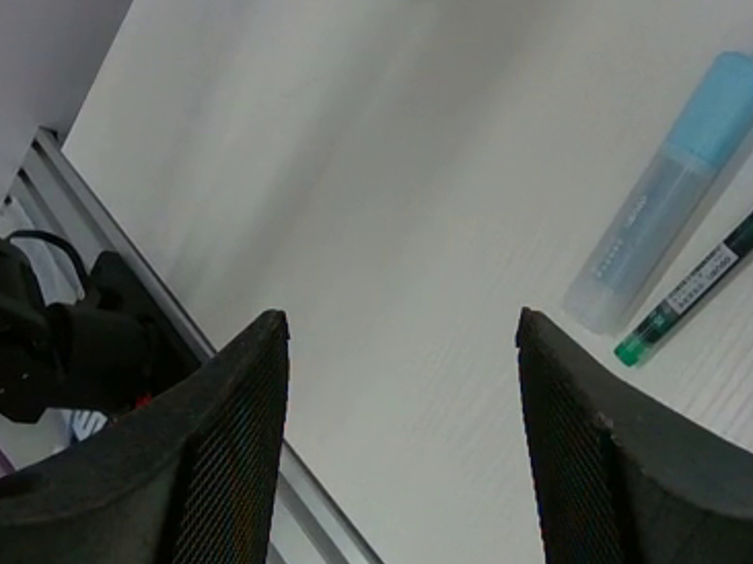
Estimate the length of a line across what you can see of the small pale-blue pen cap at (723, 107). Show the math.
Actual span ≈ 2.4 cm
Endpoints: (695, 89), (752, 126)
Apparent span = sqrt((752 - 695)^2 + (126 - 89)^2) = 68 px
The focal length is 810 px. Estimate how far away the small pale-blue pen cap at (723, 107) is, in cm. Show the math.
Depth = focal length * actual span / apparent span = 810 * 2.4 / 68 = 28.6 cm
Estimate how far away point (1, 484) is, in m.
0.076
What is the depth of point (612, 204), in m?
0.330
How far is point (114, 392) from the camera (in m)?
0.475
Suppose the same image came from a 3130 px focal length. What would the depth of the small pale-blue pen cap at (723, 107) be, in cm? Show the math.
Depth = focal length * actual span / apparent span = 3130 * 2.4 / 68 = 110.5 cm
